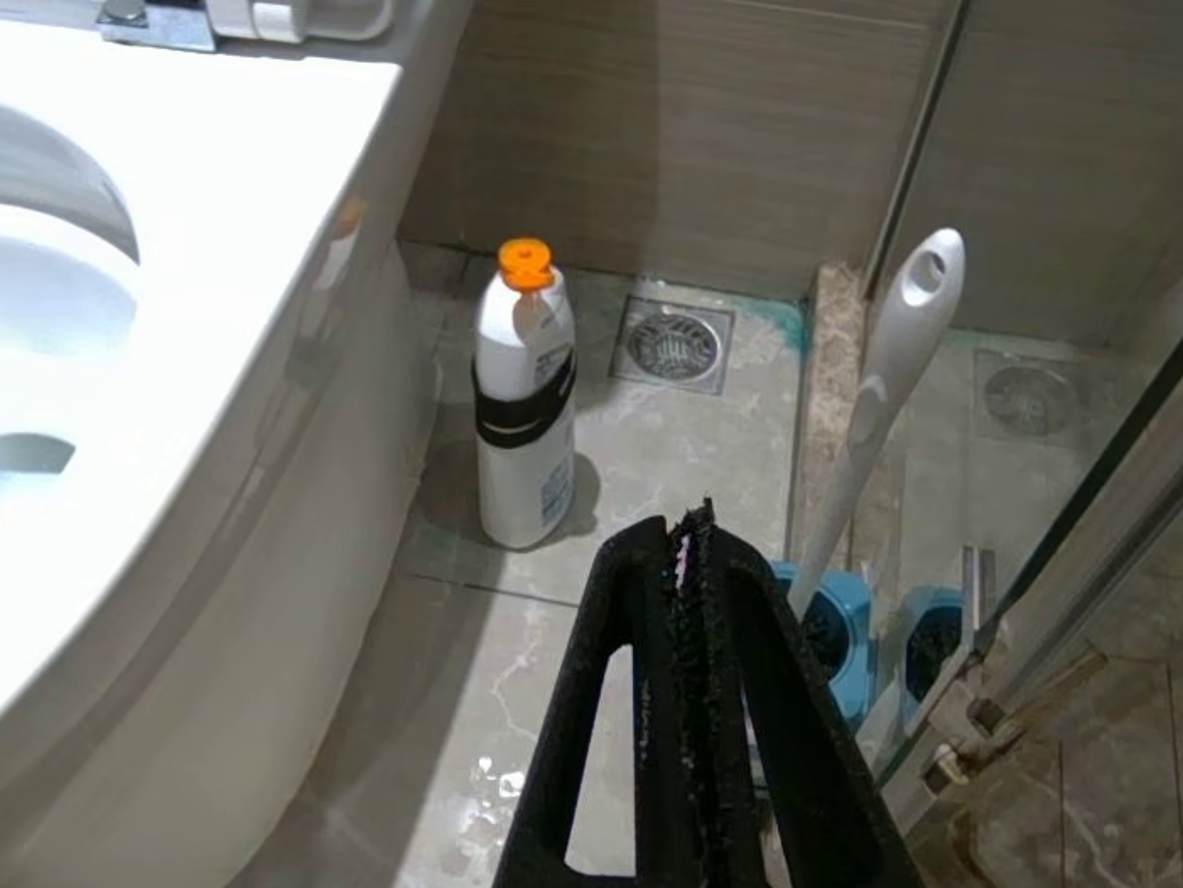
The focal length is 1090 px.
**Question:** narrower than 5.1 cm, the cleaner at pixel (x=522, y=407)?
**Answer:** No

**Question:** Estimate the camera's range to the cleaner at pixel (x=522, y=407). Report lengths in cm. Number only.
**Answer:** 71.0

